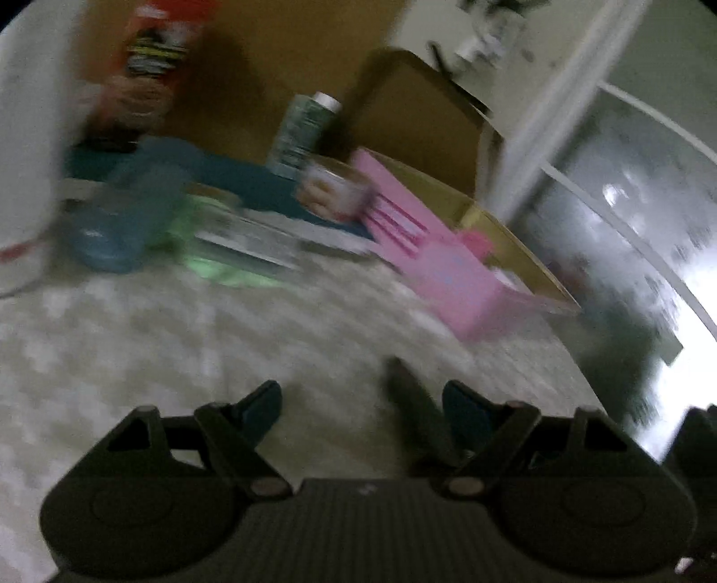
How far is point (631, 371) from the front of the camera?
47.2 centimetres

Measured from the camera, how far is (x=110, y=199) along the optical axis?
0.14 metres

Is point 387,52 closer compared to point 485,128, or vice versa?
point 387,52

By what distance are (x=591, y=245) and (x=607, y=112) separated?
1.023ft

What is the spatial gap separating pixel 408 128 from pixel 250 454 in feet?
1.77

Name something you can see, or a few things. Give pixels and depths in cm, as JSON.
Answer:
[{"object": "pink box", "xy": [448, 274], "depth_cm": 29.4}]

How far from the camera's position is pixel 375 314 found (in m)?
0.26

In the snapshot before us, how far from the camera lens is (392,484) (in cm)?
6.2

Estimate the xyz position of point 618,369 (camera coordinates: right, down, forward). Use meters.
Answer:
(0.476, 0.118, 0.494)

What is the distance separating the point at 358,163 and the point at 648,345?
59.0cm

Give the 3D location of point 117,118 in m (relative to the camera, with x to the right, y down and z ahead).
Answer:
(-0.255, -0.192, 0.225)

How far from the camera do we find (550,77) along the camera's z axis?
1.762 feet

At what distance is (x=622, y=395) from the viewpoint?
481 mm

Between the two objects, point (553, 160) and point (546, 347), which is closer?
point (546, 347)

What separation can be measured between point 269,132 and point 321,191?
0.589 ft

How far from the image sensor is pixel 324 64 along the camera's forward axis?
37.6cm

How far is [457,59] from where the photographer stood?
448 mm

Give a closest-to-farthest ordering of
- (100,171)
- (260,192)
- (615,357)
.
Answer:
(100,171) → (260,192) → (615,357)
